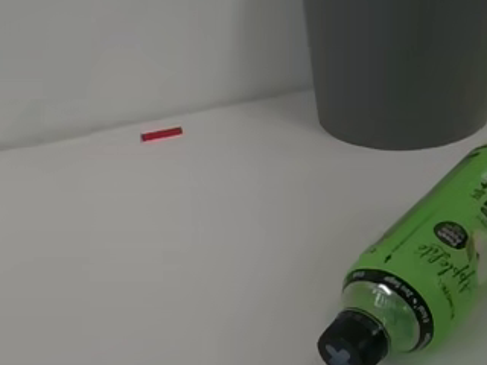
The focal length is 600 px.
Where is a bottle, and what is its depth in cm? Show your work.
Pixel: (426, 272)
Endpoints: (398, 222), (474, 303)
Span in the image = sqrt((474 - 398)^2 + (303 - 222)^2) = 111 px
True span ≈ 6.0 cm
Distance = focal length * true span / span in the image = 600 * 6.0 / 111 = 32.4 cm
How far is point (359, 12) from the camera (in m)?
0.468
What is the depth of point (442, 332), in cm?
31.8
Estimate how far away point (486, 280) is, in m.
0.333
